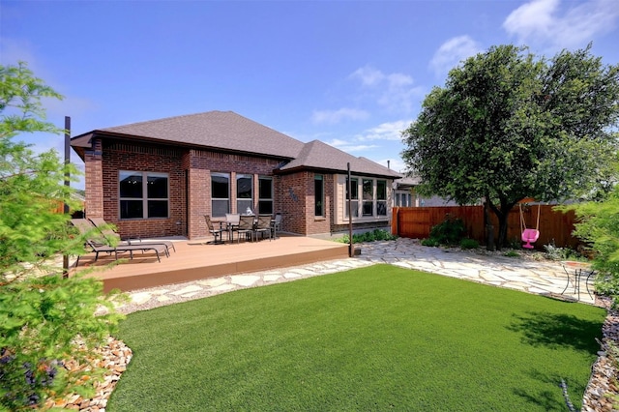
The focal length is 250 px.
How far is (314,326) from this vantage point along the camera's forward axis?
3.73 m

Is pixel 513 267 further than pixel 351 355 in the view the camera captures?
Yes

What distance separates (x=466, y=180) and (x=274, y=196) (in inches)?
334

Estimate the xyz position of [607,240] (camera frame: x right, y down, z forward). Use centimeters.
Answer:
(323, 37, 273)

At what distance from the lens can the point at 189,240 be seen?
10156 millimetres

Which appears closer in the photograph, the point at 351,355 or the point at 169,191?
the point at 351,355

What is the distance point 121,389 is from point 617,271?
5513mm

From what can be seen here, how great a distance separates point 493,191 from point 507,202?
2143 millimetres

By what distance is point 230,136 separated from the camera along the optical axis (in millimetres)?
12594

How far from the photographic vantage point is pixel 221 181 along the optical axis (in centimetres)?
1135

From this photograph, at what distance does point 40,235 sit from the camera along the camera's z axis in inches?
53.1

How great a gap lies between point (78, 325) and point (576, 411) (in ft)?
13.1

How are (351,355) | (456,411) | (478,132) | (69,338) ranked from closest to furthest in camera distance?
(69,338) < (456,411) < (351,355) < (478,132)

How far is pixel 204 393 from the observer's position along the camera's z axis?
2.37 metres

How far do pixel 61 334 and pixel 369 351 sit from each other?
290 cm

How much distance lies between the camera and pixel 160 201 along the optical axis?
35.1 ft

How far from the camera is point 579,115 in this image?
9.02m

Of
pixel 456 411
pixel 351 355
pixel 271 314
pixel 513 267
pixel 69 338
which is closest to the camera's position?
pixel 69 338

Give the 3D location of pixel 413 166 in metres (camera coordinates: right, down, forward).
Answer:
(4.93, -1.86, 11.93)

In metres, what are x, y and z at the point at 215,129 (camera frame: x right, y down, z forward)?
(-4.79, -3.91, 12.80)

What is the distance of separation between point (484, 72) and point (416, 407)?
1088 cm

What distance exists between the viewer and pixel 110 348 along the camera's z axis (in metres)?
3.12

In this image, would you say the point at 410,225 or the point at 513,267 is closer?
the point at 513,267
